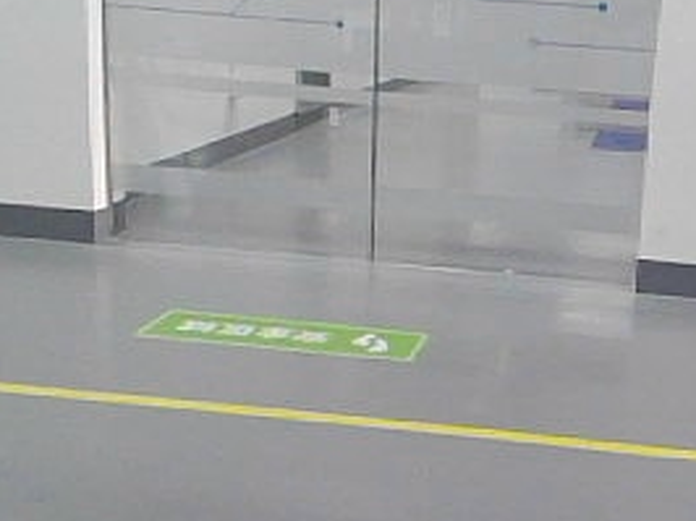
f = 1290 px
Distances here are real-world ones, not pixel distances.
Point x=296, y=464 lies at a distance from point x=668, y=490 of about 2.4 ft.
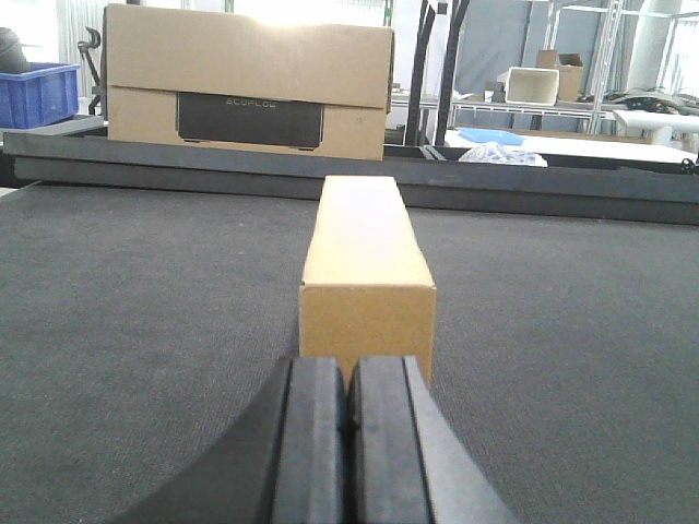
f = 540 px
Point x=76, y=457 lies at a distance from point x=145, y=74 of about 2.4 ft.
